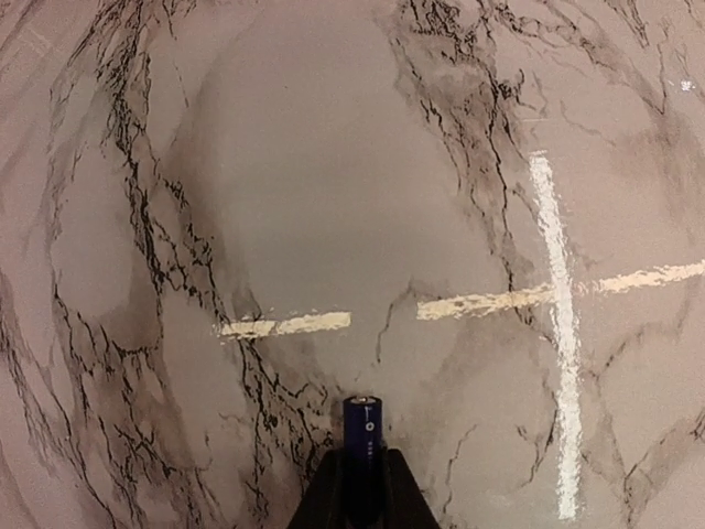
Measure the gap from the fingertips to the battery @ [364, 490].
0.007 m

